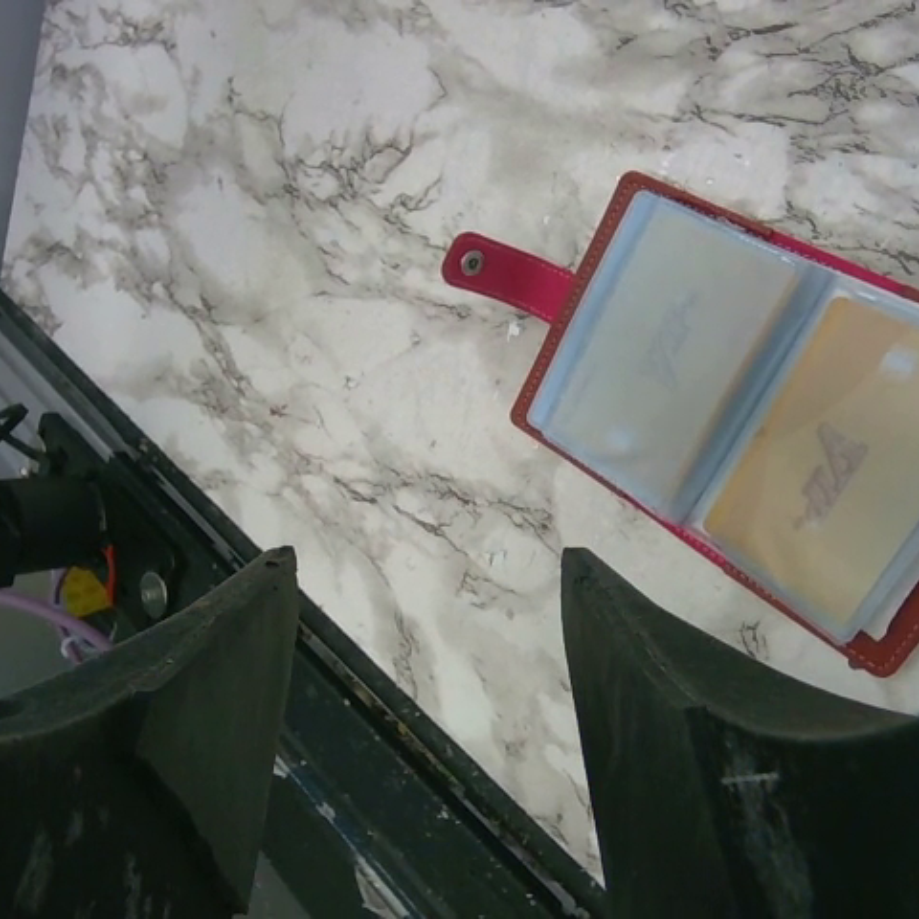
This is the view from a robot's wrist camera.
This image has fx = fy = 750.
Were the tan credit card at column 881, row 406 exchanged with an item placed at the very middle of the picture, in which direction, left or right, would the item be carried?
Right
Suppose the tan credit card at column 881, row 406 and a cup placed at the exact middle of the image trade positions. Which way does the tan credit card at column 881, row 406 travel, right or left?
Left
